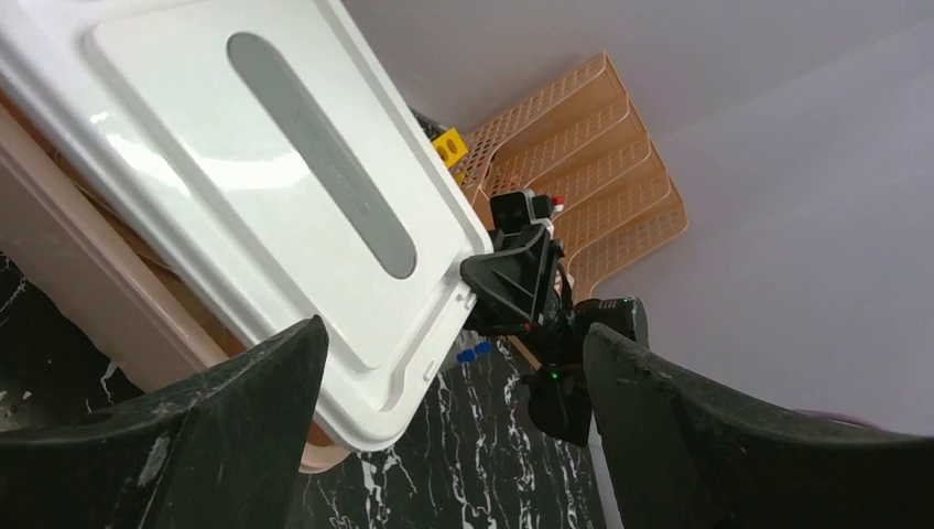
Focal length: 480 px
> Approach-axis distance from fingertips to the white lid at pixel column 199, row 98, please. Answer in a sentence.
The white lid is 13.4cm ahead.
> Is the white lid left or right of the robot hand? Tell me briefly.
Left, as far as I can tell.
